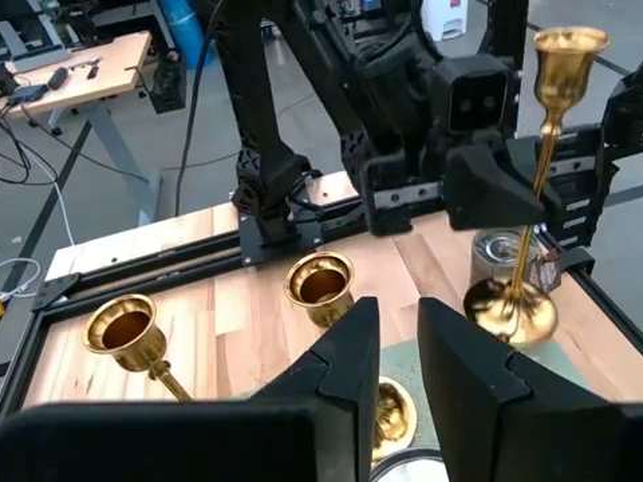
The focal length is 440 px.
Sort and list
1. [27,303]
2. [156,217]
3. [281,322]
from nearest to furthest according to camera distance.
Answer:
[281,322]
[27,303]
[156,217]

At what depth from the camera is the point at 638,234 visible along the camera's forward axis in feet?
5.552

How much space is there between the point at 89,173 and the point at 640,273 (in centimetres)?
313.6

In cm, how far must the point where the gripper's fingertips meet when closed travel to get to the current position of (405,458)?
20.3

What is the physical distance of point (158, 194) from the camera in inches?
103.65

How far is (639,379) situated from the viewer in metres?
0.429

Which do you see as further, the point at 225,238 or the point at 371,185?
the point at 225,238

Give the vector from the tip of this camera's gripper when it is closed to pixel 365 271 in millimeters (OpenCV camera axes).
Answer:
(45, 24, 527)

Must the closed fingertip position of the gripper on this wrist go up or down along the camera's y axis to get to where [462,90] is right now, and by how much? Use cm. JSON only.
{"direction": "up", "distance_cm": 13.0}

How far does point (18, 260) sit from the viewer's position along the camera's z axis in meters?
2.393

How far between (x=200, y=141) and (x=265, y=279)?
256.4 cm

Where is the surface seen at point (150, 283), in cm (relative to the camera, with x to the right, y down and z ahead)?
(-25.8, 6.5, 68.4)

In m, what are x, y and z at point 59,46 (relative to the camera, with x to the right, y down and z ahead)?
(-1.187, -0.888, 2.083)

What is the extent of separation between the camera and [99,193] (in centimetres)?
274.7

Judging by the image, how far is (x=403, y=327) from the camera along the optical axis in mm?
547

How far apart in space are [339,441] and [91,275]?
766 mm

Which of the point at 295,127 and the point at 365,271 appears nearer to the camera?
the point at 365,271

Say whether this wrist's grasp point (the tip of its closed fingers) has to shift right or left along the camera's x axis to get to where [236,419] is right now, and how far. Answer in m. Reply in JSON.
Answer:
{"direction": "left", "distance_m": 0.027}

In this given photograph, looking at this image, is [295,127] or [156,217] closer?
[156,217]

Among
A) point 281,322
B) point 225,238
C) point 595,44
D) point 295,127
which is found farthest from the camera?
point 295,127

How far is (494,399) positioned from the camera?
58 mm

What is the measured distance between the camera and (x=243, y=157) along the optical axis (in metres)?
0.584

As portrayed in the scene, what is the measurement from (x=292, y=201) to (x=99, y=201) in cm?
231.1

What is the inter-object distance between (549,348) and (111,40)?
8.007ft

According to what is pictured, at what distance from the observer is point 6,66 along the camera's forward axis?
1982 millimetres

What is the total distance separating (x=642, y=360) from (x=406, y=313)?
271mm

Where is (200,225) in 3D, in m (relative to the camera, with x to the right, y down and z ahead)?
(-0.213, -0.027, 0.792)
